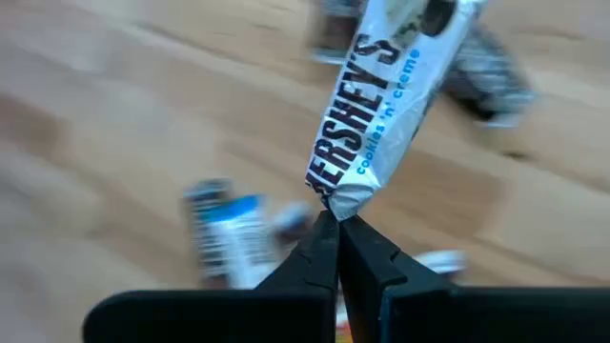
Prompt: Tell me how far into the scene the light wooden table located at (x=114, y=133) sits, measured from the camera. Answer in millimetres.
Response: That's 235 mm.

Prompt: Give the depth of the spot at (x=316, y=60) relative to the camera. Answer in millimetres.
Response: The camera is 188 mm from the spot at (x=316, y=60).

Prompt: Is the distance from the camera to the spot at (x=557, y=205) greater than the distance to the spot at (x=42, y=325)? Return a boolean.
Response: False

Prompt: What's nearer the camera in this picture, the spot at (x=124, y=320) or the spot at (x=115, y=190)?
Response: The spot at (x=124, y=320) is nearer the lens.

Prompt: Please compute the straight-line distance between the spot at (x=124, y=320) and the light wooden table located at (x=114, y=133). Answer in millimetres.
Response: About 243 mm apart.

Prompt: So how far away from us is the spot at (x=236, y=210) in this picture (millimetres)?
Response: About 197 mm.

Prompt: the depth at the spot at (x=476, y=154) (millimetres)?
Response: The spot at (x=476, y=154) sits about 169 mm away.

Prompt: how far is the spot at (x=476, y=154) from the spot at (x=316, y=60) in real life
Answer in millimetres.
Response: Just about 106 mm.

